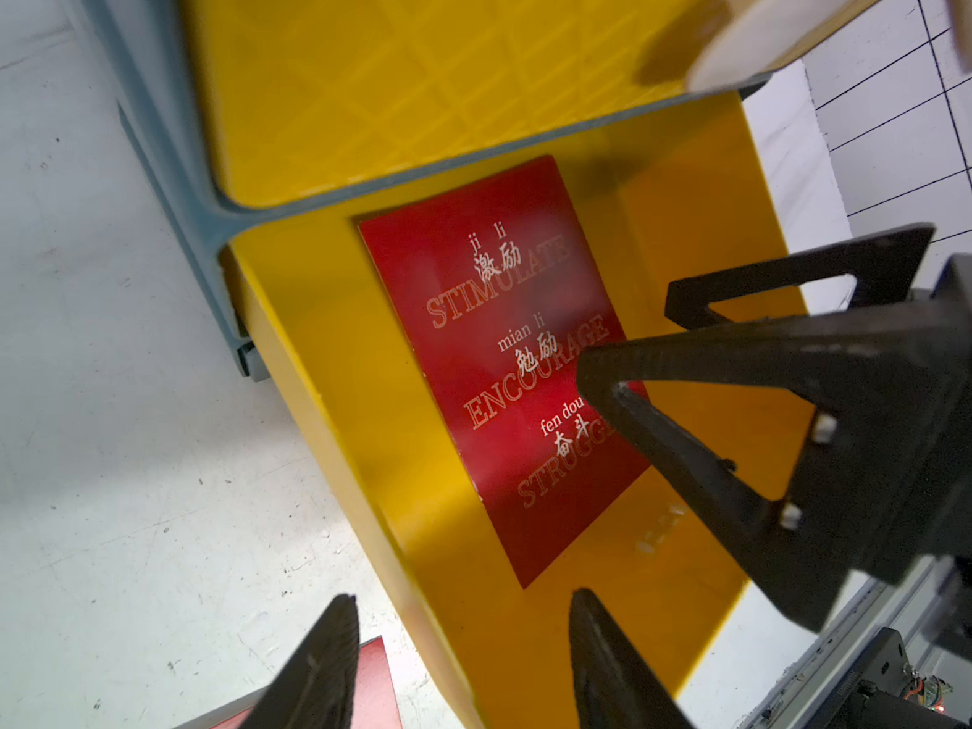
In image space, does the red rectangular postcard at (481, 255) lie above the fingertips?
Yes.
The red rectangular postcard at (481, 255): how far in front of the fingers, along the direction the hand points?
About 10.2 cm along the axis.
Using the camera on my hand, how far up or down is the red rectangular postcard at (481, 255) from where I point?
That's 5.3 cm up, gripper frame.
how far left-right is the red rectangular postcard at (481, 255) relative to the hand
Roughly 1.1 cm to the right for the red rectangular postcard at (481, 255).
